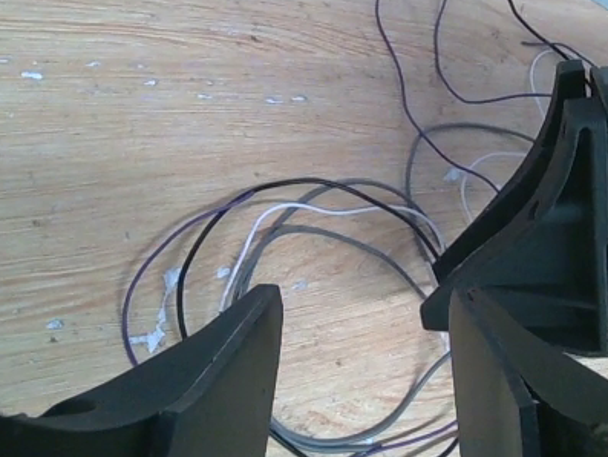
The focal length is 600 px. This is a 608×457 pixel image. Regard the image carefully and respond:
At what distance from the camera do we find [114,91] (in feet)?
0.978

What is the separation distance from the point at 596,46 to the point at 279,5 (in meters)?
0.277

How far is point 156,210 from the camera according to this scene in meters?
0.287

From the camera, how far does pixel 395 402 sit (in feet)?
0.991

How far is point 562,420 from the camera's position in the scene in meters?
0.061

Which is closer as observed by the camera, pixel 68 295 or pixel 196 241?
pixel 68 295

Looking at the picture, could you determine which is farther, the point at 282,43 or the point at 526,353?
the point at 282,43

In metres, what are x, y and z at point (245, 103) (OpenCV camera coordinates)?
(-0.030, -0.066, 0.324)

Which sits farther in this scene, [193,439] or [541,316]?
[541,316]

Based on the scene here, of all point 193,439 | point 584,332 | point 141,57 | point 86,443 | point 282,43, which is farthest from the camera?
point 282,43

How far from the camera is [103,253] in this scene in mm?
272

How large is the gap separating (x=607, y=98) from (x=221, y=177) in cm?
18.2

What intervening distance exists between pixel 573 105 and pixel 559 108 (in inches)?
1.83

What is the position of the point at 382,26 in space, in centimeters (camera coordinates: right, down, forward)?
(5.0, -12.9, 38.0)

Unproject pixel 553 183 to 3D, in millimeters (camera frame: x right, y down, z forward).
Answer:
(89, -16, 206)

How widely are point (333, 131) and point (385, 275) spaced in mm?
86

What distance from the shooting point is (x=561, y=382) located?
0.081 m

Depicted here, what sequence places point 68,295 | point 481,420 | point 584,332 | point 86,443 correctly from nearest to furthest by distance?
point 86,443
point 481,420
point 584,332
point 68,295

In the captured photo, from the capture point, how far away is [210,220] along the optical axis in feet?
0.971

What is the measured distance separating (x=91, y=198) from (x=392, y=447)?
0.185m

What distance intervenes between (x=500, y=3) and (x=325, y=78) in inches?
7.00

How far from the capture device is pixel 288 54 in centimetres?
34.5

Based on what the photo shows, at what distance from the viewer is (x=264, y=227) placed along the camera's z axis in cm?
30.5
